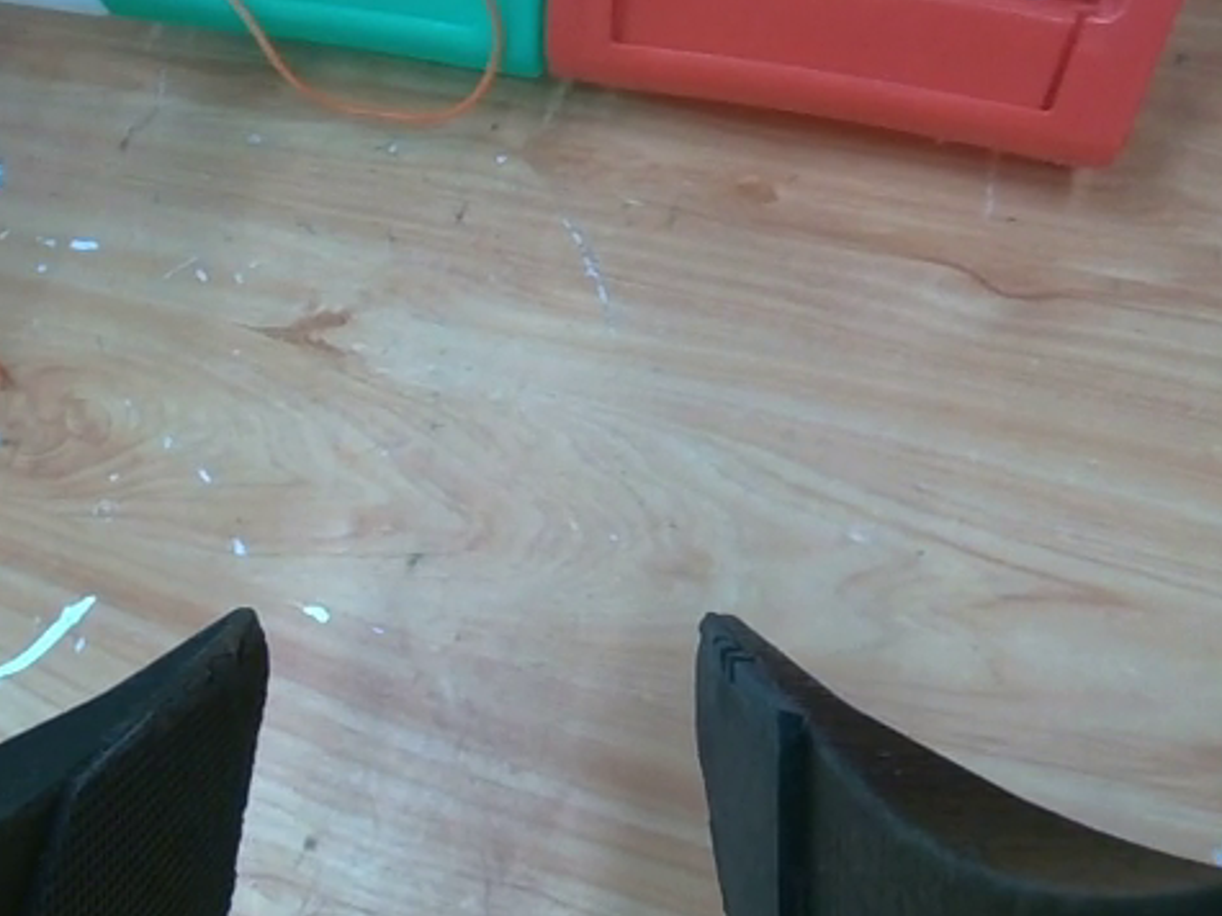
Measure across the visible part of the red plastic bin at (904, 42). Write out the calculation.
Actual span ≈ 12.0 cm
Edge pixels: (546, 25), (1171, 25)
Span in pixels = 1171 - 546 = 625 px
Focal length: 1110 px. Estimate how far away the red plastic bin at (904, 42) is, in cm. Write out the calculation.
Depth = focal length × actual span / span in pixels = 1110 × 12.0 / 625 = 21.3 cm
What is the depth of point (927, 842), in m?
0.073
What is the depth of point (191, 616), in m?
0.260
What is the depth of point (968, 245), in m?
0.243
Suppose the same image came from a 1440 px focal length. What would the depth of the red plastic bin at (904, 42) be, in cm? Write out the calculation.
Depth = focal length × actual span / span in pixels = 1440 × 12.0 / 625 = 27.6 cm
